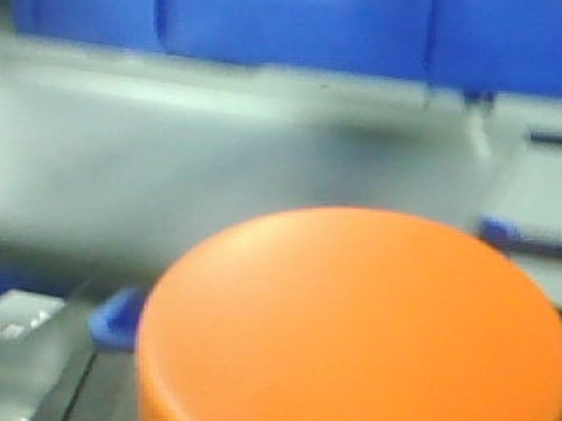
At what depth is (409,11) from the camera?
551 millimetres

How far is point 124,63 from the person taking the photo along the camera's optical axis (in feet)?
1.693

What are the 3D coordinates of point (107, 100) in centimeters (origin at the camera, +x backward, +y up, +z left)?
(-49.0, 6.2, 9.8)

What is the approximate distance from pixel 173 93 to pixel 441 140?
6.11 inches

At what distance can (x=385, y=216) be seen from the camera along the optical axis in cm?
10.3

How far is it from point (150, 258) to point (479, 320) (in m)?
0.231

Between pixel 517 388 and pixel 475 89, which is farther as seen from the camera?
pixel 475 89

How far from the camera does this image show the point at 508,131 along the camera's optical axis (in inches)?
17.10

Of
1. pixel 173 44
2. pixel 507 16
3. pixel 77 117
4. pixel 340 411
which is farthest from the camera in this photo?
pixel 173 44

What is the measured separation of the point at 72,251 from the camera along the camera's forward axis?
31.2 centimetres

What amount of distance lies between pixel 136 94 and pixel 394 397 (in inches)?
17.17

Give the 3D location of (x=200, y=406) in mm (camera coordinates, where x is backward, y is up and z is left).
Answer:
(-77, -17, 7)

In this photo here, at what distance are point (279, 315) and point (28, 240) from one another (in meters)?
0.250

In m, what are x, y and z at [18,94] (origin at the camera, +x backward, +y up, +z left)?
(-0.497, 0.066, 0.148)

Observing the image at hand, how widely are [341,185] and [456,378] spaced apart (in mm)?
306

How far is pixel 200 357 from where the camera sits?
0.267 ft

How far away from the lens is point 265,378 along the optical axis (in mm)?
79

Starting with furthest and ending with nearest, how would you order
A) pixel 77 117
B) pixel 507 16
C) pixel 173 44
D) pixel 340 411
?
pixel 173 44
pixel 507 16
pixel 77 117
pixel 340 411

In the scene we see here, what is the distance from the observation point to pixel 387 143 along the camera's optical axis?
439mm

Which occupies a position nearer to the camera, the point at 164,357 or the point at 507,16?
the point at 164,357

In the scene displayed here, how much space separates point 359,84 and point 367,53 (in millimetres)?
25

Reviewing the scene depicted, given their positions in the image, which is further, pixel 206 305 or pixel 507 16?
pixel 507 16

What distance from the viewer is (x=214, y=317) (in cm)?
8.6
